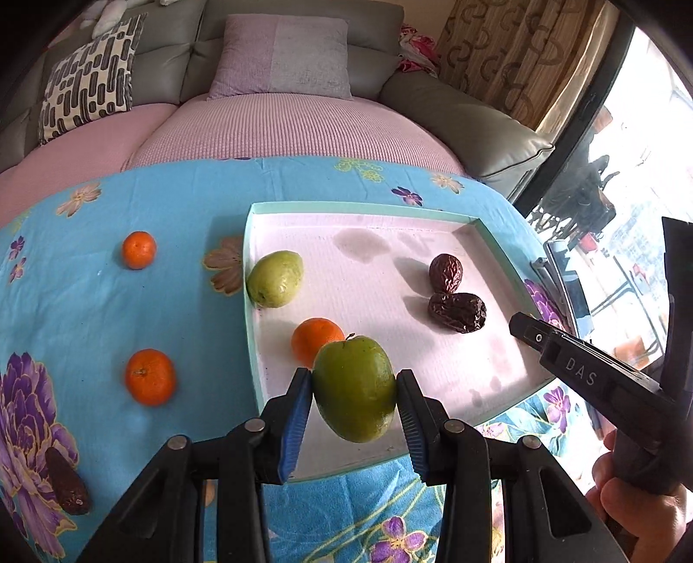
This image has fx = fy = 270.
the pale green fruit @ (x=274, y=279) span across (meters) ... 0.041
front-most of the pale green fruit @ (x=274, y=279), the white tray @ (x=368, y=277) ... pale green fruit
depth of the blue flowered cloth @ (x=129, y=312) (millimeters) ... 164
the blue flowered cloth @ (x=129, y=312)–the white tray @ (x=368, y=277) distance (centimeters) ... 21.7
